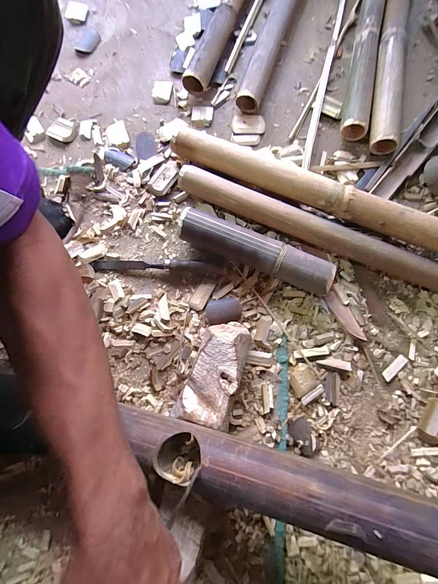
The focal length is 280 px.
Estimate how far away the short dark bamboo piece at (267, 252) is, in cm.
47.7
